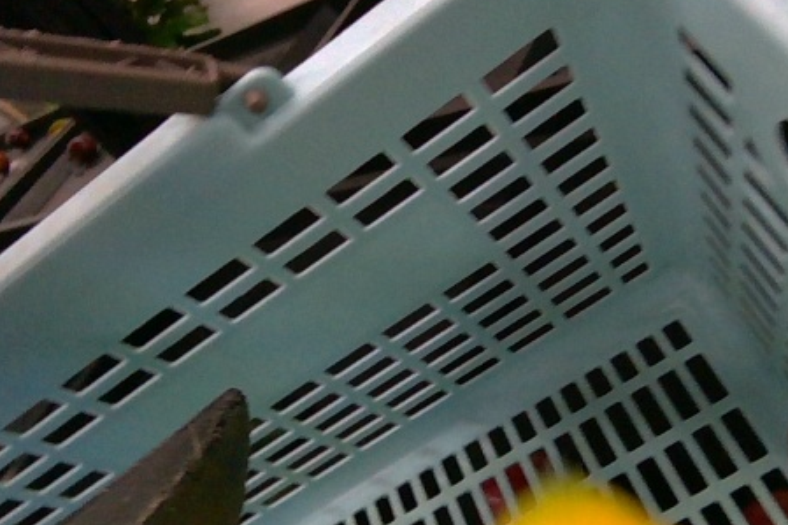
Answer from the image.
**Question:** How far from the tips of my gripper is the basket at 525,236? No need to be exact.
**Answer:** 18 cm

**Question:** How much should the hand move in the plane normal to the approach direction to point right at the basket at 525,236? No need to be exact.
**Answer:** right: 2 cm / down: 6 cm

